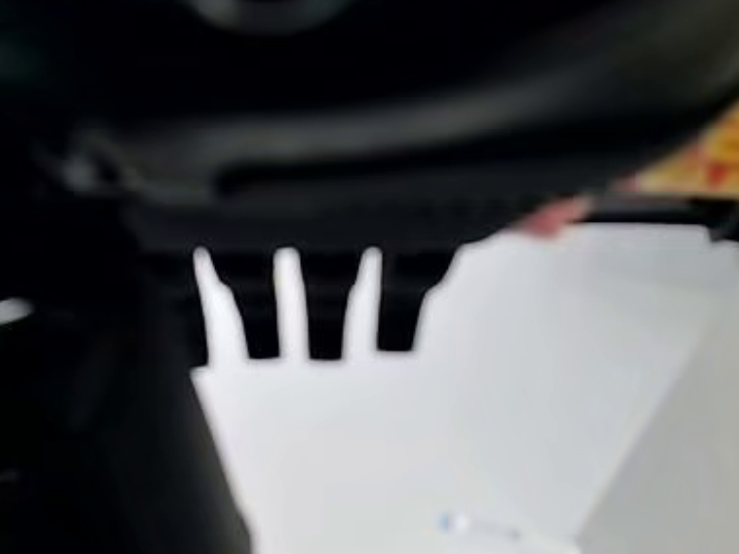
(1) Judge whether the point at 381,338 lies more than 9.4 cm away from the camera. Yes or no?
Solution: yes
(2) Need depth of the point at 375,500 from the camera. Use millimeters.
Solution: around 828 mm
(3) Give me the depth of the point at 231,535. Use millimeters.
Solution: around 69 mm
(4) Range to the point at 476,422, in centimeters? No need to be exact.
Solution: around 86 cm
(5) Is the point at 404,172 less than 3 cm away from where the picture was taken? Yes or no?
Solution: no
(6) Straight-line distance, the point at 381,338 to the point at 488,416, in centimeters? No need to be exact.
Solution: around 76 cm
